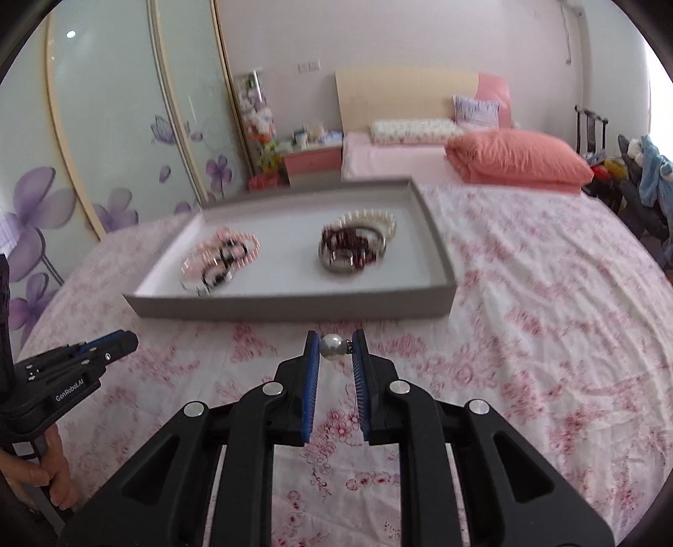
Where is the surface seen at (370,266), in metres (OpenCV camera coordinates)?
(0.032, -0.006, 0.240)

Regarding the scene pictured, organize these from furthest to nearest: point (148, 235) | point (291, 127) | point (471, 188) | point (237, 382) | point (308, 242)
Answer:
point (291, 127)
point (148, 235)
point (471, 188)
point (308, 242)
point (237, 382)

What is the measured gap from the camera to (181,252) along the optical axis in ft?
1.036

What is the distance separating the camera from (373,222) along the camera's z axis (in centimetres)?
29.2

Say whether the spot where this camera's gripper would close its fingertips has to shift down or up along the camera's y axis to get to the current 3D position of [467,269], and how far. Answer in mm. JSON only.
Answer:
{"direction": "up", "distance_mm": 40}

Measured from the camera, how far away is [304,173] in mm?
1856

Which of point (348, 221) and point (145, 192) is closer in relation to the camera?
point (348, 221)

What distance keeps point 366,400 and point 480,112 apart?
7.289 feet

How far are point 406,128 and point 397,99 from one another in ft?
1.216

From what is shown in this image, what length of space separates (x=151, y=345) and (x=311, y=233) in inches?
8.47

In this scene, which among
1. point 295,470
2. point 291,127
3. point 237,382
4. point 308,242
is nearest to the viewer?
point 295,470

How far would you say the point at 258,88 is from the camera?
1.556m

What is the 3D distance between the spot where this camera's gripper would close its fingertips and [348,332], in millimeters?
61

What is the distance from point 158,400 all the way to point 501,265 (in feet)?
1.082

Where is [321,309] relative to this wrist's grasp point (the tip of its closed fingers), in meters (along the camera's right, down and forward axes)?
(-0.012, -0.010, 0.058)

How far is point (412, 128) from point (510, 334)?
1.758 metres

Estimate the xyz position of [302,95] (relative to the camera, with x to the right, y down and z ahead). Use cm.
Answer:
(-27.2, -143.8, 173.7)

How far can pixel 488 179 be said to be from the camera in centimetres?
90.9

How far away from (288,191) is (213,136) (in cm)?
167.7

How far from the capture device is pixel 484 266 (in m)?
0.219

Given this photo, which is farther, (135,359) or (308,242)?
(308,242)

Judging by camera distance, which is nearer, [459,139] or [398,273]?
[398,273]

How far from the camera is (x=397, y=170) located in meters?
1.206

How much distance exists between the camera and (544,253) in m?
0.217

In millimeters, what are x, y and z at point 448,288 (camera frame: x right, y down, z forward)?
(77, 11, 167)

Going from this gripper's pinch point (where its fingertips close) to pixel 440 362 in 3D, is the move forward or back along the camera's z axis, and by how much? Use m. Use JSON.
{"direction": "forward", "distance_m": 0.030}

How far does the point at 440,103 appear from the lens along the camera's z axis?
161.7 centimetres
